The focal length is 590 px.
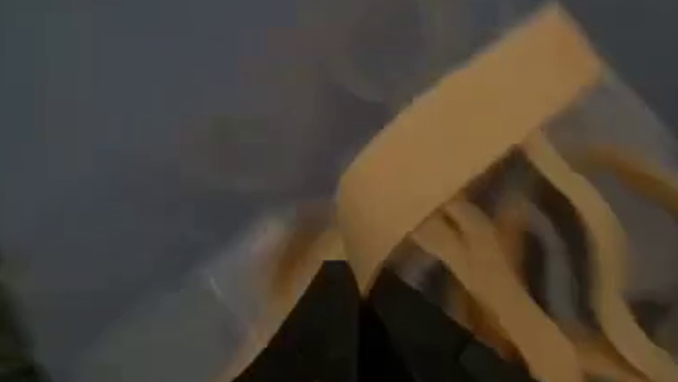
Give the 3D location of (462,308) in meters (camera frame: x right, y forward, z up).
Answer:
(0.032, 0.159, -0.031)

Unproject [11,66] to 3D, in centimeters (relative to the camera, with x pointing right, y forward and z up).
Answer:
(-14.1, 24.5, 5.4)

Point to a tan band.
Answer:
[460, 151]

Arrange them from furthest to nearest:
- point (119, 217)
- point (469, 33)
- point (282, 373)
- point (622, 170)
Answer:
point (119, 217), point (469, 33), point (622, 170), point (282, 373)

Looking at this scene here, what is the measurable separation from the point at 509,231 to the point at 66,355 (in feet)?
0.552

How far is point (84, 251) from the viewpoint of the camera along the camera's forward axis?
0.224 metres

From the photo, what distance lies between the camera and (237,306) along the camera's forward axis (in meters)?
0.205

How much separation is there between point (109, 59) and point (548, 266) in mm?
179

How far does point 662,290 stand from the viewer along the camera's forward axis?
0.563 ft

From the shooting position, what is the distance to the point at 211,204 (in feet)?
0.700

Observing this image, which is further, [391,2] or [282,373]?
[391,2]

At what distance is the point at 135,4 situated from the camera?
233mm

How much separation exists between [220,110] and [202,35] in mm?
31

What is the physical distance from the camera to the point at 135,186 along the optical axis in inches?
8.75

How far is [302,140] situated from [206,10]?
2.62 inches

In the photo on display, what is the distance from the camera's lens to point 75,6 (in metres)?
0.241

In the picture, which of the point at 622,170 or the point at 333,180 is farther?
the point at 333,180

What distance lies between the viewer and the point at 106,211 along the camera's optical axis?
0.224 m
